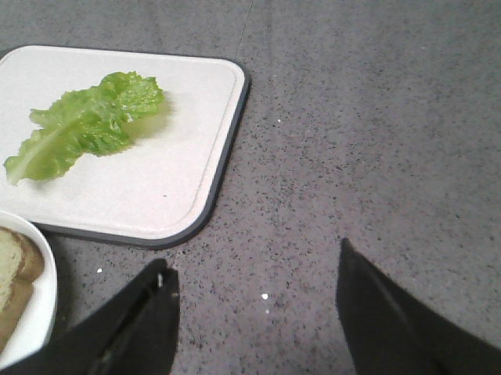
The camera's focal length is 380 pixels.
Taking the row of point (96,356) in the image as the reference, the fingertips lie above it.
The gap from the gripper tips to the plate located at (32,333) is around 21.9 centimetres.
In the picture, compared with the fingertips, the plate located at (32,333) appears lower.
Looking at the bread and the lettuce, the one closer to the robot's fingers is the bread.
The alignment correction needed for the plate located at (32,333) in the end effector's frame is 14.8 centimetres to the left and 11.8 centimetres down.
